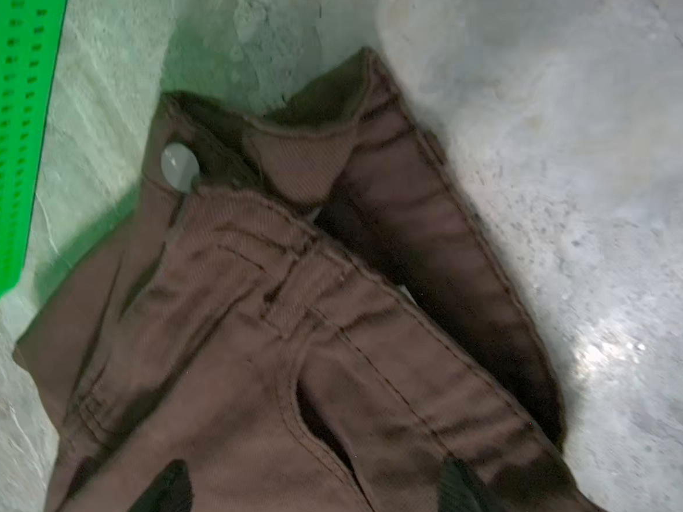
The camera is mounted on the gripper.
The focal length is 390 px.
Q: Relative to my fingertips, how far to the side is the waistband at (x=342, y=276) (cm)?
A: 1.3 cm right
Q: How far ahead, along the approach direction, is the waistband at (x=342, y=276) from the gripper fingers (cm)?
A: 6.4 cm
